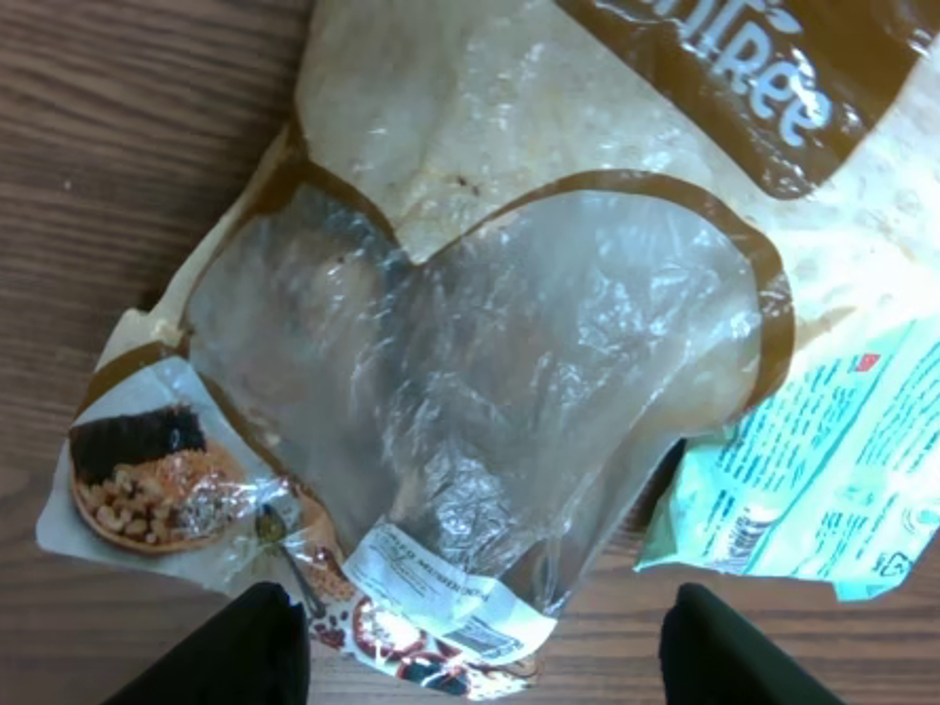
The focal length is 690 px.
**Question:** Report the distance the green packet located at (810, 497) lies ahead of the fingertips along the gripper's heading. [centimetres]
**Answer:** The approach depth from the fingertips to the green packet located at (810, 497) is about 7 cm.

**Question:** Am I to the right of the green packet located at (810, 497), meaning I should slide left?
**Answer:** No.

